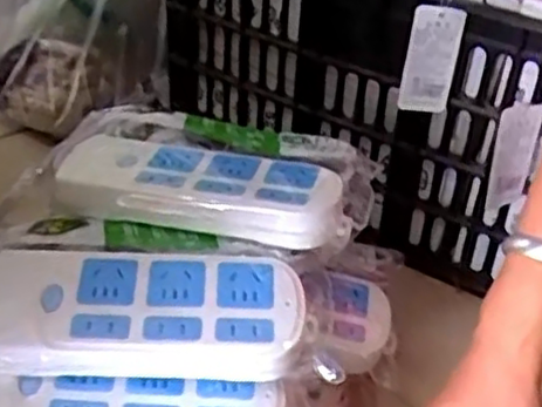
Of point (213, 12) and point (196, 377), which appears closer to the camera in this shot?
point (196, 377)

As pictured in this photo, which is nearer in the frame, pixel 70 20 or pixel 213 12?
pixel 213 12

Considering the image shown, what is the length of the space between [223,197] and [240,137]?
0.091m

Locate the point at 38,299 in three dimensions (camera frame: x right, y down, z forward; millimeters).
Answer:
(-137, 57, 475)

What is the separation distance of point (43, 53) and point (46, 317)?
0.509m

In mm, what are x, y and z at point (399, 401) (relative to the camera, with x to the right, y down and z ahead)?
(103, 158, 652)

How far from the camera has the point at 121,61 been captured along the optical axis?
924mm

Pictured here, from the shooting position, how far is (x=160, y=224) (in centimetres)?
53.7

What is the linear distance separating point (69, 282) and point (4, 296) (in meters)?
0.039

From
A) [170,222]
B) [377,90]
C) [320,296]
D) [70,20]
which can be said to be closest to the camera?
[170,222]

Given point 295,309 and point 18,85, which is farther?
point 18,85

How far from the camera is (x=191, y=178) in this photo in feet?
1.771

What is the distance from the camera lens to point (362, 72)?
2.271 ft

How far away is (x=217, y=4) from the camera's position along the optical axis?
0.758m

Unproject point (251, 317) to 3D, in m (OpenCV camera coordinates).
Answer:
(-0.012, 0.066, 0.474)

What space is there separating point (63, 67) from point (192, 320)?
19.88 inches

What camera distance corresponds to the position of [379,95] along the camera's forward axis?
706 millimetres

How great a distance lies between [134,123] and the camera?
23.66 inches

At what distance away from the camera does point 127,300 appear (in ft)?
1.567

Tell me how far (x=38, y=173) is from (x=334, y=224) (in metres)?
0.206

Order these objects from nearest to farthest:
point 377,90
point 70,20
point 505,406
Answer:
point 505,406 → point 377,90 → point 70,20

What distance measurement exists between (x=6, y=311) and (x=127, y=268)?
0.244 ft

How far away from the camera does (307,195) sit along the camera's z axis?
0.524 m
